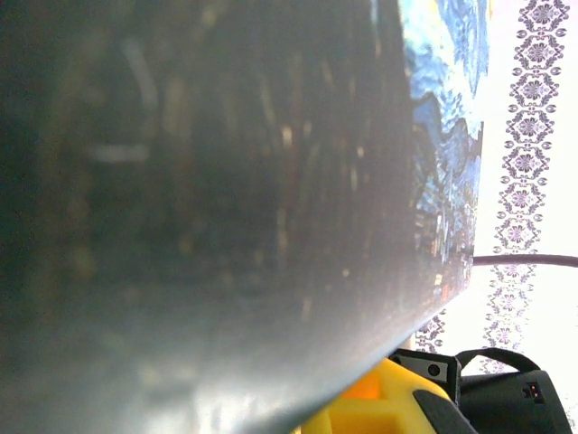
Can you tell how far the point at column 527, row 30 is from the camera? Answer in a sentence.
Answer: Its depth is about 576 millimeters.
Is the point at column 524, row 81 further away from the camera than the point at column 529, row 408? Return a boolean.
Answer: true
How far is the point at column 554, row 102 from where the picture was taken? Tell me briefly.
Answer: Roughly 573 millimeters from the viewpoint.
